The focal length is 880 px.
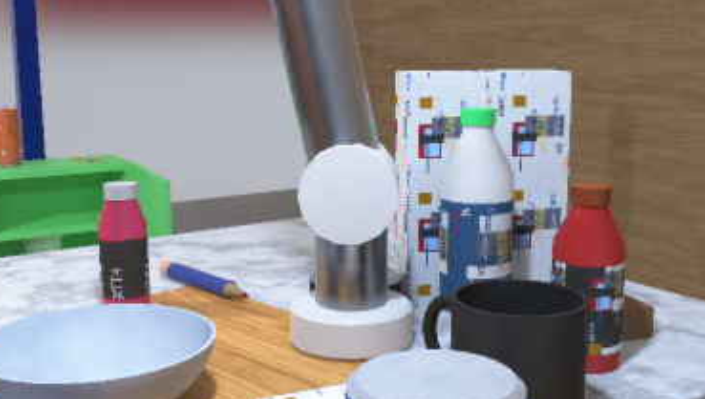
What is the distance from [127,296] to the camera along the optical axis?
2.644 ft

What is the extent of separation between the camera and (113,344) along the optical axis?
2.174 ft

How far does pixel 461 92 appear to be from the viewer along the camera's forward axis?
2.623 feet

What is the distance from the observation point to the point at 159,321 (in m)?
0.664

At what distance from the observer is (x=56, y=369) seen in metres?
0.638

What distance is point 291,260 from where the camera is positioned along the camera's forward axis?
1010 mm

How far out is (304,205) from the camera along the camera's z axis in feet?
2.208

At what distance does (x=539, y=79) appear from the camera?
807 millimetres
